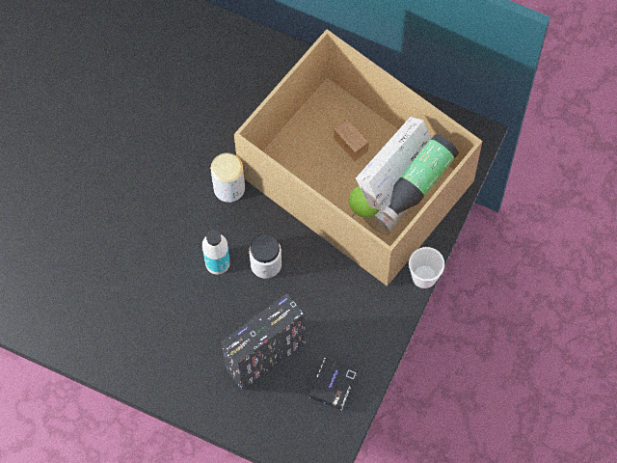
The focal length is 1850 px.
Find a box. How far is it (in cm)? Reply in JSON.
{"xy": [334, 384], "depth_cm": 374.0}
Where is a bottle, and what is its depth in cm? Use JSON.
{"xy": [420, 176], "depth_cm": 370.2}
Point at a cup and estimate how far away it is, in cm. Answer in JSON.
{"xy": [426, 266], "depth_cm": 384.8}
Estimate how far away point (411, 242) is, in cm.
375.5
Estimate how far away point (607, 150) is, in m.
4.731
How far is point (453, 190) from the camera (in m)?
3.786
